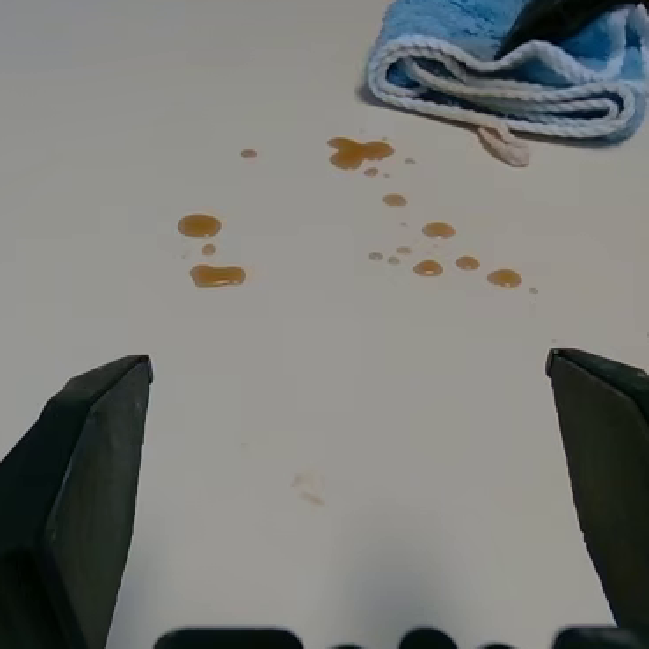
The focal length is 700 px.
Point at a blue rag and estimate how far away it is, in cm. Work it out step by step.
Pixel: (584, 87)
Opposite edges: (374, 49), (648, 97)
Size in the image = √((648 - 374)² + (97 - 49)²) = 278 px
True size ≈ 16.2 cm
Depth = focal length · true size / size in the image = 700 · 16.2 / 278 = 40.8 cm
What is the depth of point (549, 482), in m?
0.232
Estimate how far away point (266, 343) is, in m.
0.274
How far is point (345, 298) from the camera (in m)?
0.297
